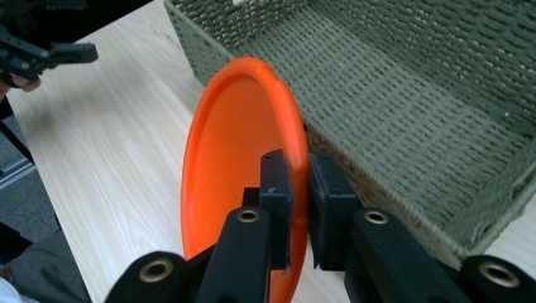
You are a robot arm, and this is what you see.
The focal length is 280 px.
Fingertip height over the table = 20.1 cm
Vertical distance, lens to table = 30.4 cm
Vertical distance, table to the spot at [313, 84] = 0.0 cm
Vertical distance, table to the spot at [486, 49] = 5.3 cm
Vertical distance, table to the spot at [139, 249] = 0.0 cm
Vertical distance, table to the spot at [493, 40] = 6.4 cm
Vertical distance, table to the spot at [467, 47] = 4.6 cm
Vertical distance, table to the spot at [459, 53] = 3.4 cm
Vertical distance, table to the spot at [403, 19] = 4.0 cm
